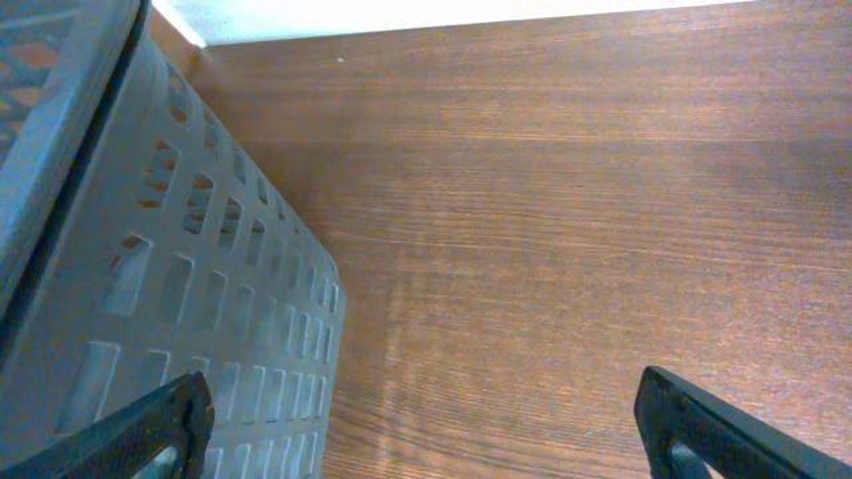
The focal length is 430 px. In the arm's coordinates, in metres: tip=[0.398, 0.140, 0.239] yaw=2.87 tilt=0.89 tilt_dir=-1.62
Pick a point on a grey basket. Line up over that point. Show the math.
Grey basket: pixel (133, 294)
Going straight down, the gripper lands at: (513, 416)
Error right in the picture ≈ -0.101 m
Error up in the picture ≈ 0.032 m
Picture right, in the arm's axes = (cos(yaw), sin(yaw)) = (cos(2.87), sin(2.87)) = (-0.963, 0.268)
Picture up, in the arm's axes = (-sin(yaw), cos(yaw)) = (-0.268, -0.963)
Move = error right · picture right + error up · picture up = -0.101 · (-0.963, 0.268) + 0.032 · (-0.268, -0.963) = (0.089, -0.058) m
Goal = tip + move = (0.398, 0.140) + (0.089, -0.058) = (0.487, 0.082) m
Distance to move = √(0.089² + (-0.058)²) = 0.106 m
Lined up already (within 0.02 m)? 0.106 ≥ 0.02, so no
